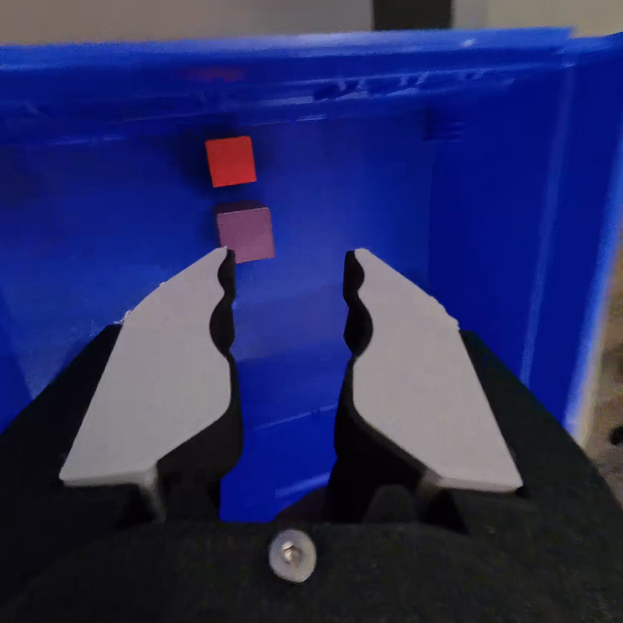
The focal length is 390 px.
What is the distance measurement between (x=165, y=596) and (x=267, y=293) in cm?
18.7

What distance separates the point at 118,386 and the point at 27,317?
0.507 feet

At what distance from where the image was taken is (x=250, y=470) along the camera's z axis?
234 mm

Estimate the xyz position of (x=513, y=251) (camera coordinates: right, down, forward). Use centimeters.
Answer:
(9.8, -3.1, 19.5)

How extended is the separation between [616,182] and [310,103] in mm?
120

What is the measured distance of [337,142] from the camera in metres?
0.208

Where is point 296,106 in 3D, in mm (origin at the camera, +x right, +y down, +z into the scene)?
(-7, -89, 161)

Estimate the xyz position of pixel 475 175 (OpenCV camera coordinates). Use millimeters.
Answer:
(84, -72, 204)

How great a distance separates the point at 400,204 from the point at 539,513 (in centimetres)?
19.8

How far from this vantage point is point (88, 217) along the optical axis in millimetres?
181

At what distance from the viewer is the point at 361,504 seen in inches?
7.09

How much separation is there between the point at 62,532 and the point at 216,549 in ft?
0.075

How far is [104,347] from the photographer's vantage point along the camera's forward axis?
83mm

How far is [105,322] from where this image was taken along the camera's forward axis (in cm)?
20.2

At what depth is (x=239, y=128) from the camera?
188 millimetres

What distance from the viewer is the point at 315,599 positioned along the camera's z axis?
4.8 centimetres

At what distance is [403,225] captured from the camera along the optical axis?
242mm
